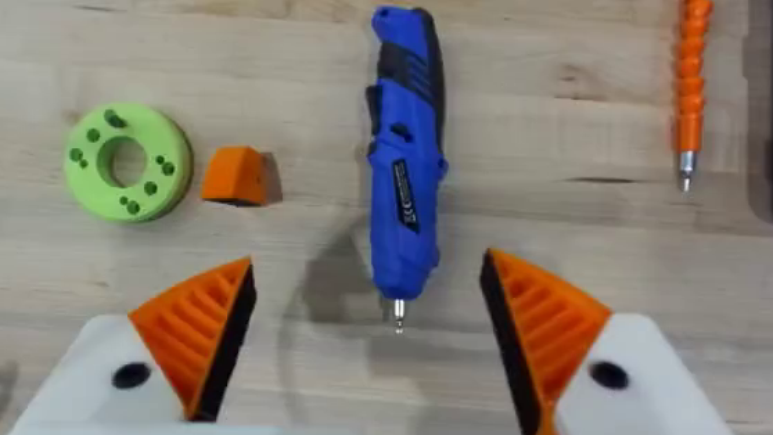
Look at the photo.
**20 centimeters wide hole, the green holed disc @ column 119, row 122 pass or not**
yep

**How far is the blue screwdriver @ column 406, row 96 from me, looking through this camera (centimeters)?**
34.5 centimeters

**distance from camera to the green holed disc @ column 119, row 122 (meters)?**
0.370 meters

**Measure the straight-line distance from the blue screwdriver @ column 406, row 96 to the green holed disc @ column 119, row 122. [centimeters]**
20.9 centimeters

